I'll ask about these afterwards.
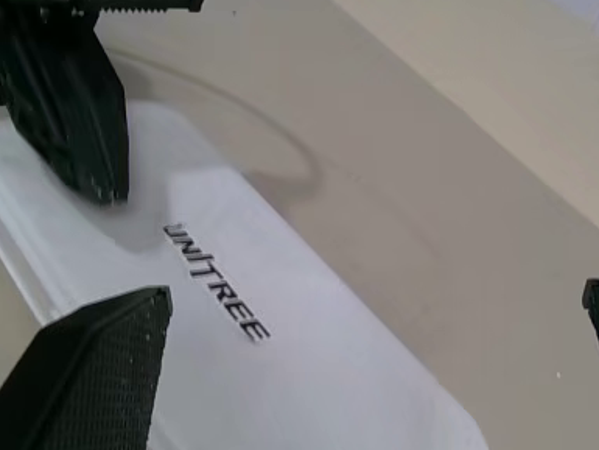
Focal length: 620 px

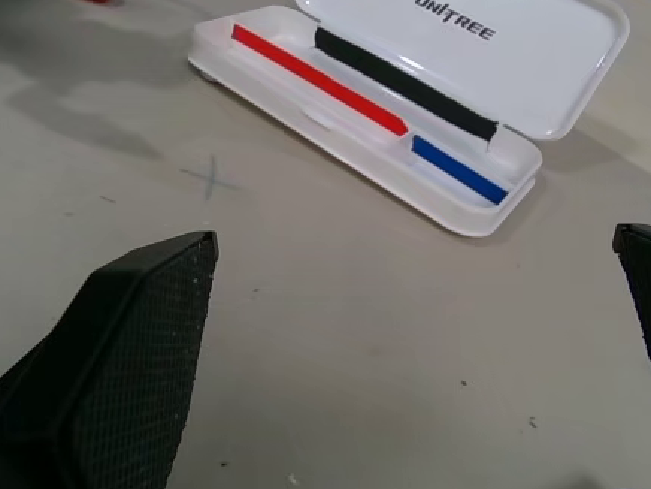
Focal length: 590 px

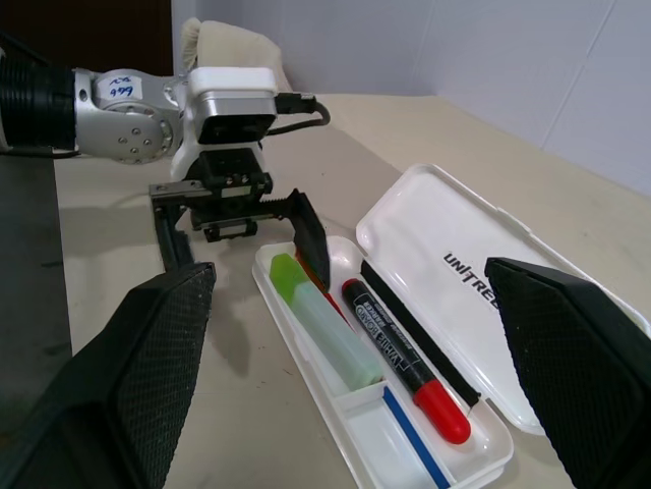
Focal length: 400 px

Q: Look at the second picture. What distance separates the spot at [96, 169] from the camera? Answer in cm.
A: 28.1 centimetres, roughly.
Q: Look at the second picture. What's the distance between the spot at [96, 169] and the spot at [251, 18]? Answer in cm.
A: Looks like 14.6 centimetres.
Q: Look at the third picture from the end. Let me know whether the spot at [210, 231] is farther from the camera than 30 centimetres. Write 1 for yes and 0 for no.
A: 0
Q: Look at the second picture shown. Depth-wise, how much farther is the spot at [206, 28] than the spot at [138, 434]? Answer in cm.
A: 27.1 centimetres more distance.
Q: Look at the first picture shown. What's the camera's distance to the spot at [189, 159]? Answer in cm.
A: 26.5 centimetres.
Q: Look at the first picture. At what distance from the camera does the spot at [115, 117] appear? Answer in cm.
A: About 21.8 centimetres from the camera.
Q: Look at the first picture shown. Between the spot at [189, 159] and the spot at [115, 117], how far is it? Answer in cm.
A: It's about 5.0 centimetres.
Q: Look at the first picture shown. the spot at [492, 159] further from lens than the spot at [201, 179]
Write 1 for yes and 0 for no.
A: 1
